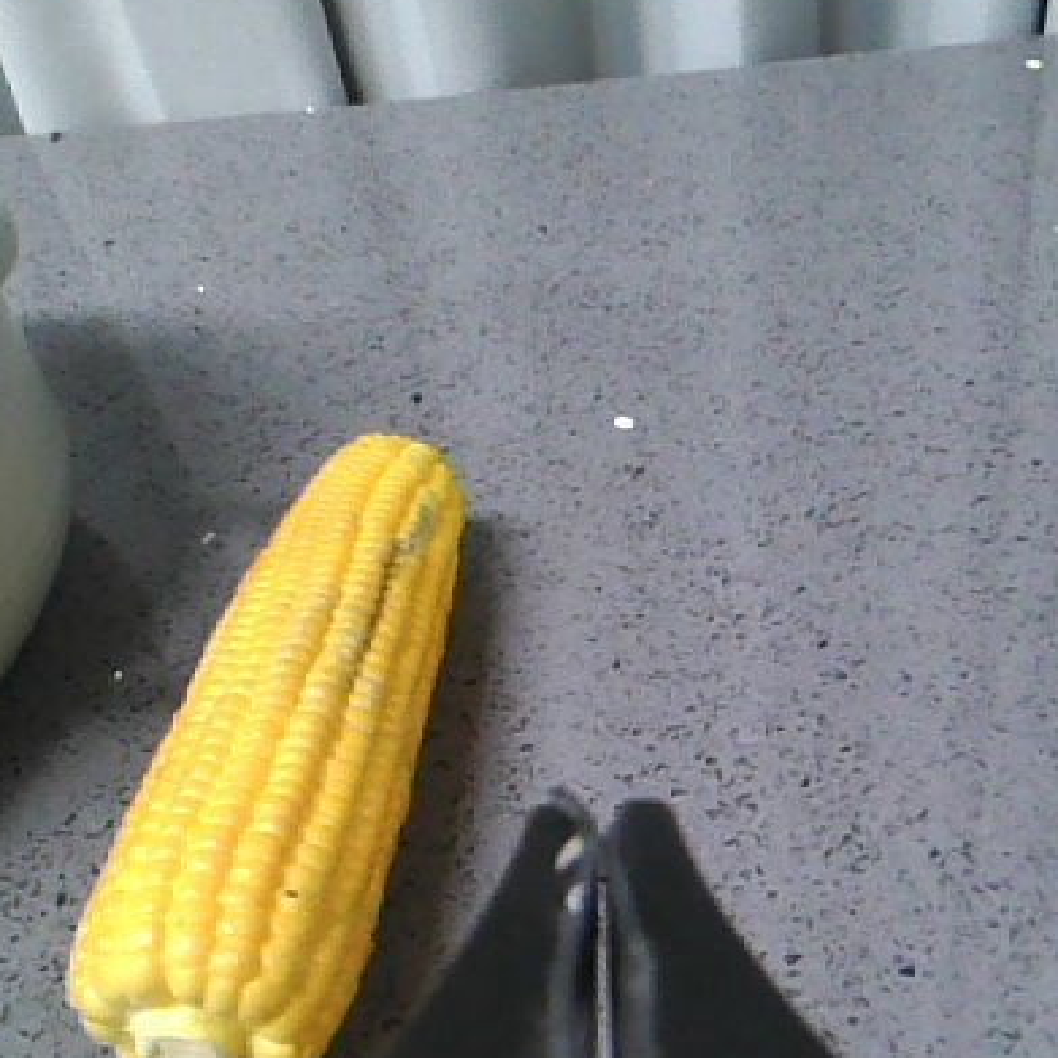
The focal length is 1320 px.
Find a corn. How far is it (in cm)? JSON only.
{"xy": [225, 929], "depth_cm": 21.2}
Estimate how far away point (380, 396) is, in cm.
40.4
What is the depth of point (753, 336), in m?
0.404
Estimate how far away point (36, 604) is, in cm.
30.8
